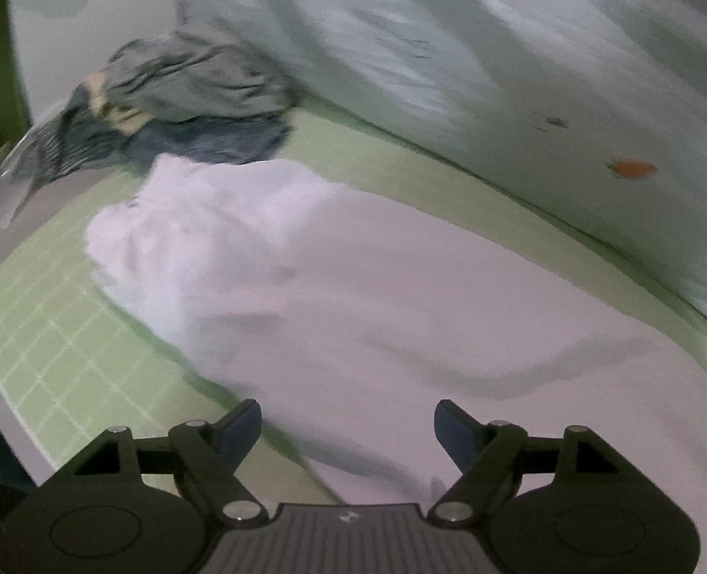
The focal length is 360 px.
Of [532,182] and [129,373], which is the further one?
[532,182]

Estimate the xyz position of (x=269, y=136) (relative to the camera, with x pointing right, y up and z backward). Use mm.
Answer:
(-119, 217, -478)

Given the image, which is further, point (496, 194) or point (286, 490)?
point (496, 194)

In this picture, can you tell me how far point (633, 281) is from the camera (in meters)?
0.436

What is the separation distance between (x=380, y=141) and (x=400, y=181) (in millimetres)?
121

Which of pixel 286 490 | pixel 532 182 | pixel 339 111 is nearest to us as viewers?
pixel 286 490

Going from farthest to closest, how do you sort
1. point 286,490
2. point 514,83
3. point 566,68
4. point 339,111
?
point 339,111 → point 514,83 → point 566,68 → point 286,490

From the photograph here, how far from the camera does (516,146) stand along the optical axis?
17.23 inches

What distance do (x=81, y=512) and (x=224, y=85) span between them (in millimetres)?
505

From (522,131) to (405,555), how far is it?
1.629 feet

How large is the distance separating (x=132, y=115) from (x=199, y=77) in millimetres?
107

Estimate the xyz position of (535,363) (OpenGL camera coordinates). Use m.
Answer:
(0.175, -0.070, -0.311)

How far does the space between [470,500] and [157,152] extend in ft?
1.641

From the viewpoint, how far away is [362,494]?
0.214 metres

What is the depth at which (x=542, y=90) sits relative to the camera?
13.94 inches

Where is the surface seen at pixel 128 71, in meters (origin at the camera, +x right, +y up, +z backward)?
(-0.296, 0.293, -0.348)

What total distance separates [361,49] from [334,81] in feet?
0.289

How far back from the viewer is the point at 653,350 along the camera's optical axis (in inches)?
12.35

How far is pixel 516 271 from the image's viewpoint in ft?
1.269

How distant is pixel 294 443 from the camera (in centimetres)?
23.4

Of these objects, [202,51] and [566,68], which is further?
[202,51]

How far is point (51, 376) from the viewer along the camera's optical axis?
0.227 m

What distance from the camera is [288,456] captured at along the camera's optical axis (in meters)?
0.229
